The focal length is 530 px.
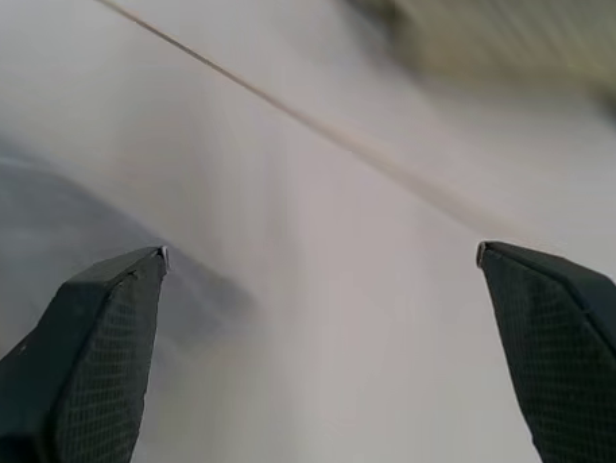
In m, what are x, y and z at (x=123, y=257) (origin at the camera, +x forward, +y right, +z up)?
(0.092, -0.032, -0.004)

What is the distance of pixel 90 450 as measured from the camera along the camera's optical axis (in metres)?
0.065

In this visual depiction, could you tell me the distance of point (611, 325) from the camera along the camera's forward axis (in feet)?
0.219

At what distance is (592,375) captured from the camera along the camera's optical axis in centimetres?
6.7

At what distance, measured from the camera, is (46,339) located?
6.5 centimetres

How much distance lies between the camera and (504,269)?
0.093 meters

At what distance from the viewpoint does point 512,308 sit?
0.090m

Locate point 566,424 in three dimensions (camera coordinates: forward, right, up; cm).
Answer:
(7.2, 3.5, -2.6)

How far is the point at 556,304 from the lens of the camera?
0.075 meters

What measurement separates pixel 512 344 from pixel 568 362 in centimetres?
1.8

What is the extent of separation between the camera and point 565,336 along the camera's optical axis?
0.238 feet

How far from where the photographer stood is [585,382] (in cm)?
6.8

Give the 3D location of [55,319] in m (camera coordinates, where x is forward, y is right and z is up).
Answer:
(0.069, -0.033, -0.011)
